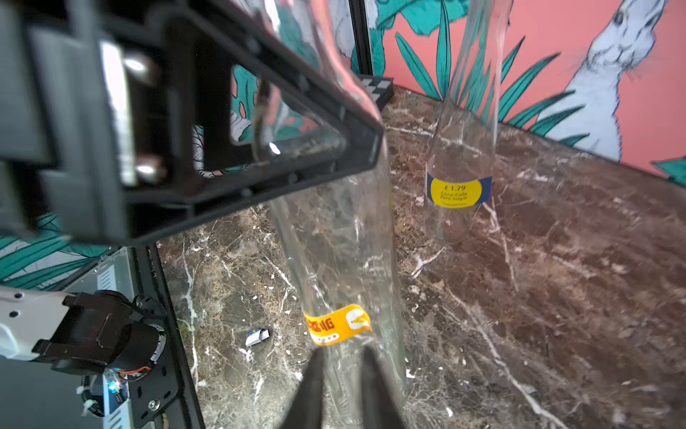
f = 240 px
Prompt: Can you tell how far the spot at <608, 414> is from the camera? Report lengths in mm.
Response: About 245 millimeters.

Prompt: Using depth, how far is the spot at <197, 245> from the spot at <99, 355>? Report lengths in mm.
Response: About 237 millimeters.

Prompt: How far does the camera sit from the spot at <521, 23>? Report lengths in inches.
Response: About 16.1 inches.

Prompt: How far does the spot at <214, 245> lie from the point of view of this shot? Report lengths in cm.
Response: About 49.7 centimeters.

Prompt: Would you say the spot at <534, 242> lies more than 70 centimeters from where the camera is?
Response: No.

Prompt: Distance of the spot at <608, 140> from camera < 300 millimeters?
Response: No.

